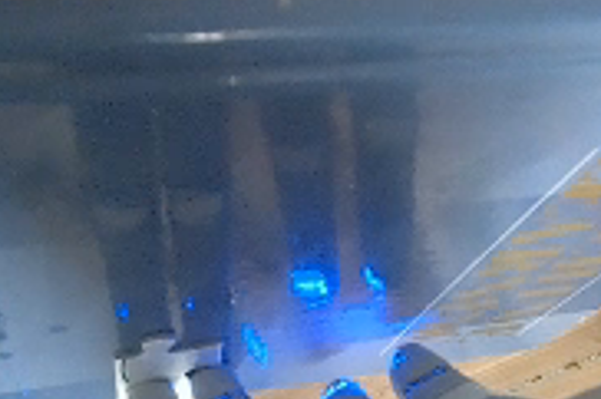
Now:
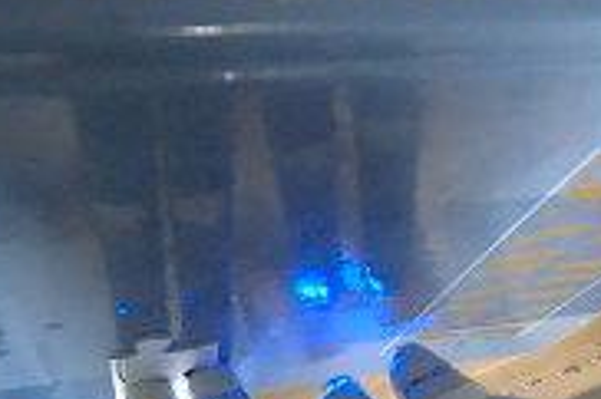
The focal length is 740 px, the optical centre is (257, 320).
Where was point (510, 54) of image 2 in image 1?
[508, 56]
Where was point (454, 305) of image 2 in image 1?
[453, 303]
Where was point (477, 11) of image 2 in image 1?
[475, 15]
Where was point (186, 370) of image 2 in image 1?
[188, 371]
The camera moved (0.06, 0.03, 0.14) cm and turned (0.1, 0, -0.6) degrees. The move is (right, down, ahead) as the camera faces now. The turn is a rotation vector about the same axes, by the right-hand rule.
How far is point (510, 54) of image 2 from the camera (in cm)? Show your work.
Match in image 1: (508, 56)
Lens distortion: small, but non-square pixels can throw off triangulation
Depth ≈ 10.5 cm
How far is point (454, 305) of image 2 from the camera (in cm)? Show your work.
Match in image 1: (453, 303)
Lens distortion: small
With the camera's turn undone = (453, 303) rotated by (-0.1, 0, 0.6) degrees = (453, 306)
Parallax in x = 453 - 454 = -1 px, too small to triangulate
Depth ≈ 19.4 cm
